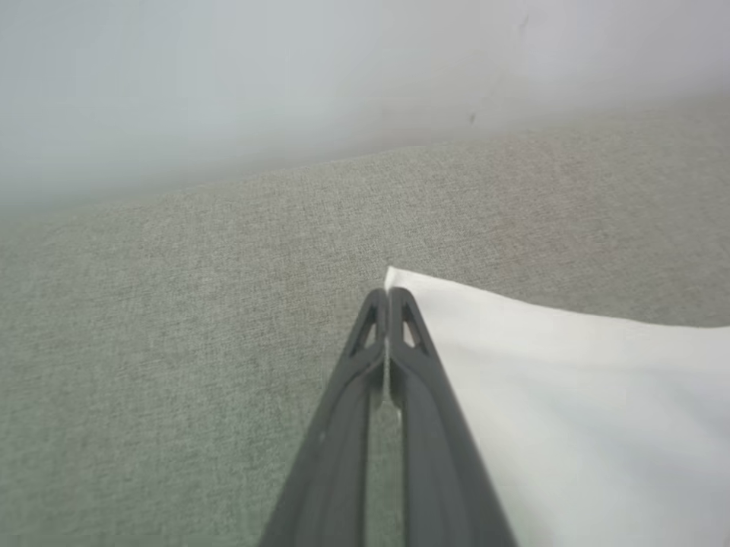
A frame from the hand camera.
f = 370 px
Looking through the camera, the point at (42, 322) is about 14.6 cm away.
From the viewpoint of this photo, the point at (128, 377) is 13.2 cm away.
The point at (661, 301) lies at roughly 14.3 cm from the camera.
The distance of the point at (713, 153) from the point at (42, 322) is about 35.0 cm.
